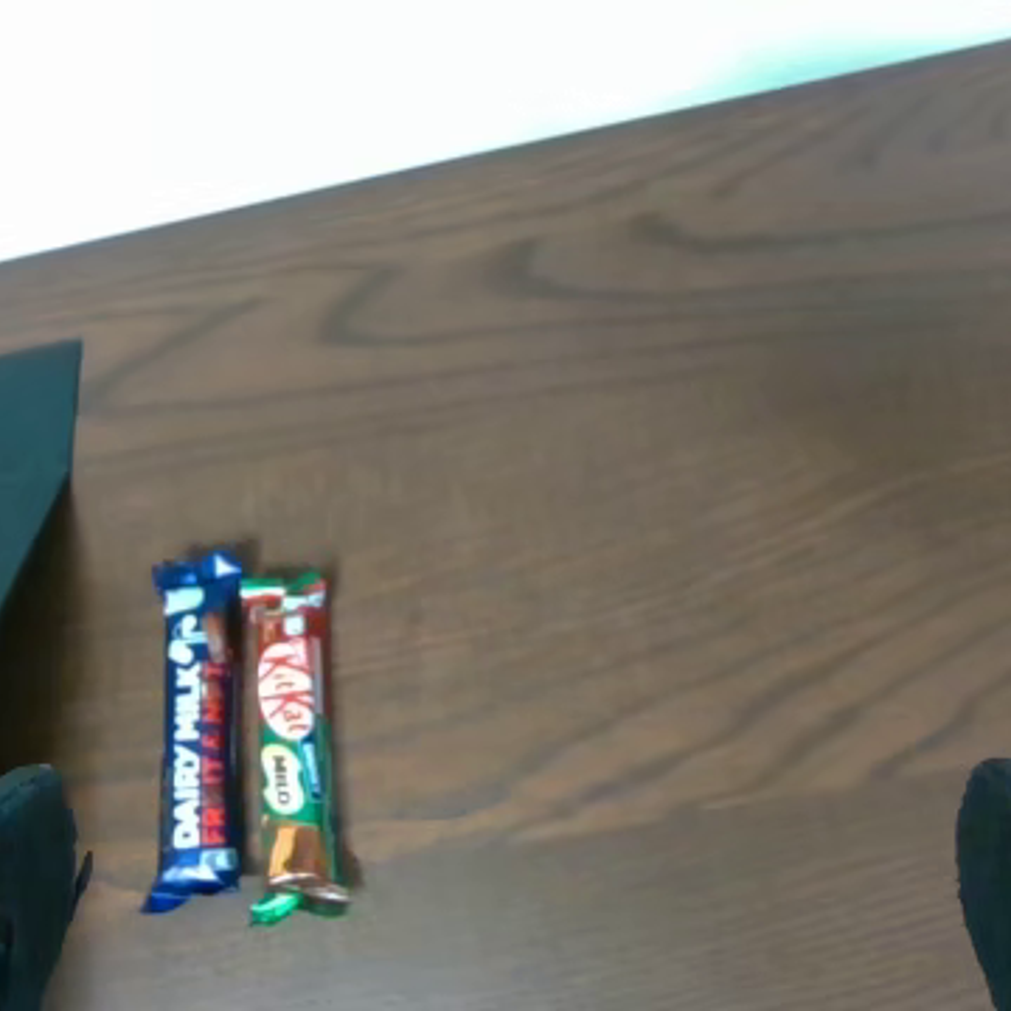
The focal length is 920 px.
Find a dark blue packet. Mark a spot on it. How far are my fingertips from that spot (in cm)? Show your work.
Where the fingertips would meet: at (500, 835), depth ≈ 9.5 cm
Dark blue packet: at (195, 579), depth ≈ 40.6 cm
Forward = object depth - fingertip depth = 40.6 - 9.5 = 31.1 cm
Right of the fingertips ≈ -13.7 cm
Down from the fingertips ≈ 0.0 cm
Total distance = √(forward² + right² + down²) = √(31.1² + (-13.7)² + 0.0²) = 34.0 cm
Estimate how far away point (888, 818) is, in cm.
34.7
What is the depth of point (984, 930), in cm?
8.8
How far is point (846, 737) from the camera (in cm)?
36.0
